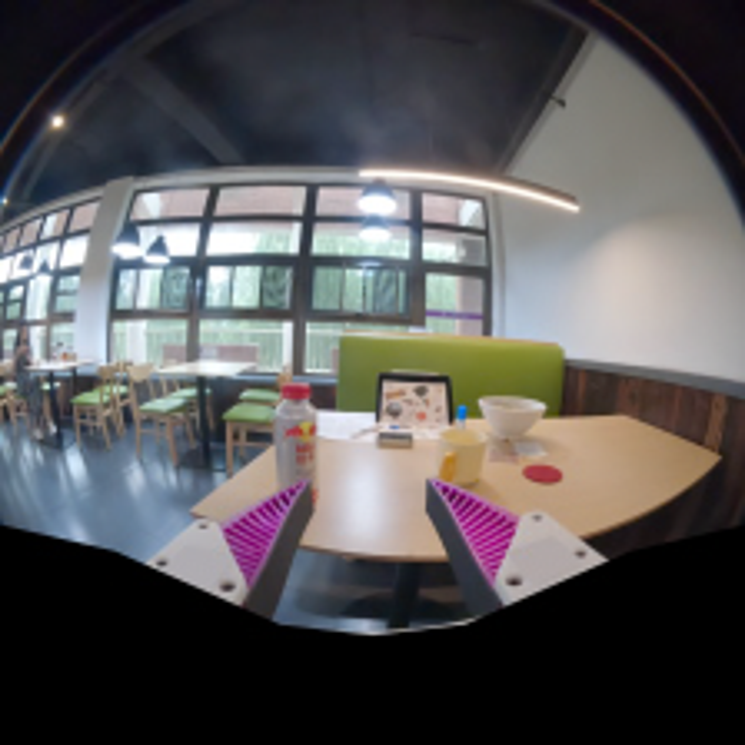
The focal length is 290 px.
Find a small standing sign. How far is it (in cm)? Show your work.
Location: (414, 404)
Edge pixels: (377, 399), (450, 399)
Size in the image = 450 − 377 = 73 px
Actual size ≈ 24.3 cm
Distance = focal length × actual size ÷ size in the image = 290 × 24.3 ÷ 73 = 96.5 cm
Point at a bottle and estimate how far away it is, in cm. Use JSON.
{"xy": [297, 427], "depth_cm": 39.8}
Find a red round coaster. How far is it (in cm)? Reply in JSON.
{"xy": [543, 473], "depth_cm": 49.1}
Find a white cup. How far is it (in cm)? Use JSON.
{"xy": [510, 420], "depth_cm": 71.1}
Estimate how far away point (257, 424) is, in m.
2.072
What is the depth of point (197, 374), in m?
1.998
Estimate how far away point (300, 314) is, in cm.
317.5
